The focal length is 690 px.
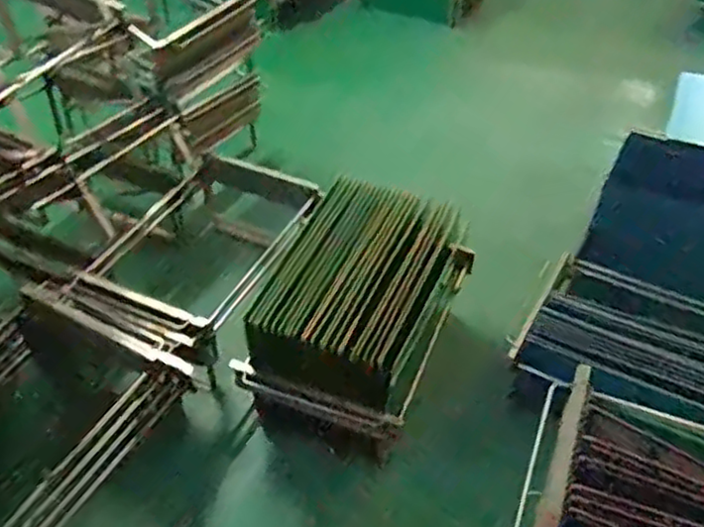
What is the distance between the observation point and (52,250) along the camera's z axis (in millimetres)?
2109

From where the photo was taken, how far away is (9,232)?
199.7 centimetres

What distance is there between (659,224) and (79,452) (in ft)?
5.776

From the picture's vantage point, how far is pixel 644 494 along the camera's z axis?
93.6 centimetres

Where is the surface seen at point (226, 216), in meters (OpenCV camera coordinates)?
(-0.458, -0.172, 2.530)

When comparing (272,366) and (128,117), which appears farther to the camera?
(128,117)

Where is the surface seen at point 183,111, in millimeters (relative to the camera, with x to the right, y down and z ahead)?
(-558, -506, 2300)

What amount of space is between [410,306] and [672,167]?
1045 millimetres

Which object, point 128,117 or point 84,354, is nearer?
point 84,354

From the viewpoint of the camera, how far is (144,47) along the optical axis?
2.246 m

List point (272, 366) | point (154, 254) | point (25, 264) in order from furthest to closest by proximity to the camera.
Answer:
1. point (154, 254)
2. point (25, 264)
3. point (272, 366)

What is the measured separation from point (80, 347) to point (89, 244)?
19.86 inches

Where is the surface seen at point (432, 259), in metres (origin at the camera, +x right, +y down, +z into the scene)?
(0.201, -0.011, 1.718)

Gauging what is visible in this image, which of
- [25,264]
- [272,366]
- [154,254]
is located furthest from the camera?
[154,254]

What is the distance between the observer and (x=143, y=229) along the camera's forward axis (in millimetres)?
2192

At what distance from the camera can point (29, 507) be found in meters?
1.373

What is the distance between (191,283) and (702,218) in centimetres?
171.3

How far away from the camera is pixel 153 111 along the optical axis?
221.4cm

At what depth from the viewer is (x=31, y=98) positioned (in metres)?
2.364

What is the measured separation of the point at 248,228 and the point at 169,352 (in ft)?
2.983

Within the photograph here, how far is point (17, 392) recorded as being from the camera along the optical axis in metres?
1.695

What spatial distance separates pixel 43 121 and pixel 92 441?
1.380 metres
